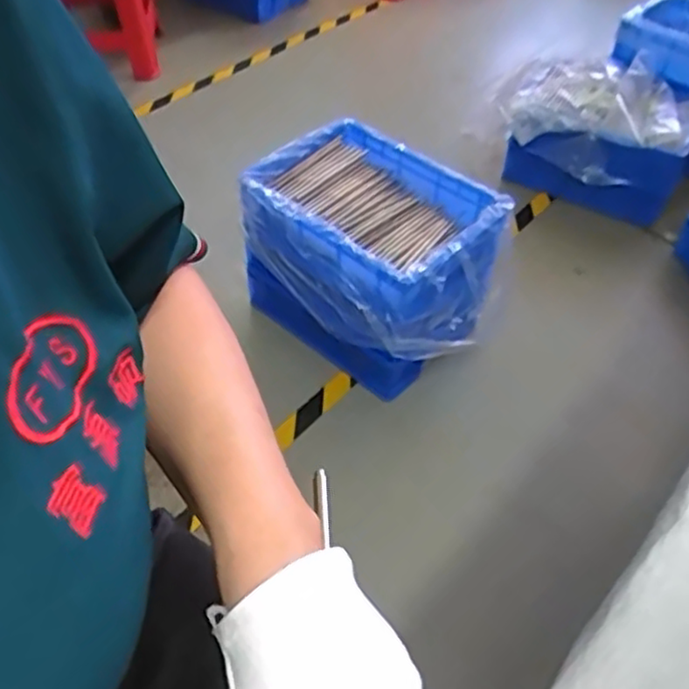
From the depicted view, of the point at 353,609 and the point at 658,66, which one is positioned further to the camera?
the point at 658,66

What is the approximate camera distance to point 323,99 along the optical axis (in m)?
2.227

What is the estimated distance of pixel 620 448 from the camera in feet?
4.629

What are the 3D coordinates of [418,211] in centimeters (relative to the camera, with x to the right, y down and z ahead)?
(13.2, -23.7, 124.1)

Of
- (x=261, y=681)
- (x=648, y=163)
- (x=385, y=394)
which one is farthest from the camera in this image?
(x=648, y=163)

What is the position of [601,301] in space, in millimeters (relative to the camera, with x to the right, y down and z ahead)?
(571, -96, 1551)

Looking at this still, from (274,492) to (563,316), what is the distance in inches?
54.85

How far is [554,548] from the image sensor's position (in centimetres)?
146.2

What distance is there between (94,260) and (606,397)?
136.1cm

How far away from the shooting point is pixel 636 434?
1389 millimetres

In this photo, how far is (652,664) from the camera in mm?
288

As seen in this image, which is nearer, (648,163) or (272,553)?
(272,553)

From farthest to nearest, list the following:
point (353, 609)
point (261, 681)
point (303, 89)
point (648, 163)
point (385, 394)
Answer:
point (303, 89)
point (648, 163)
point (385, 394)
point (353, 609)
point (261, 681)

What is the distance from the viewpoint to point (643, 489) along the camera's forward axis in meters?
1.373

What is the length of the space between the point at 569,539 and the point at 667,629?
1.225 m

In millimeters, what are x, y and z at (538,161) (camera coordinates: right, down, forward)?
(446, -422, 1605)

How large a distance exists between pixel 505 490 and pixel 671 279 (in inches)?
23.33

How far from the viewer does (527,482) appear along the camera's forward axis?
1.527 metres

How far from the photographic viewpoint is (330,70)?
88.19 inches

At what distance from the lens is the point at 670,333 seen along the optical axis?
1.465m

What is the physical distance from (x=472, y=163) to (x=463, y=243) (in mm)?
771

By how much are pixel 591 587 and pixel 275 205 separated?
0.976 meters

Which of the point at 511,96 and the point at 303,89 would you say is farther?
the point at 303,89
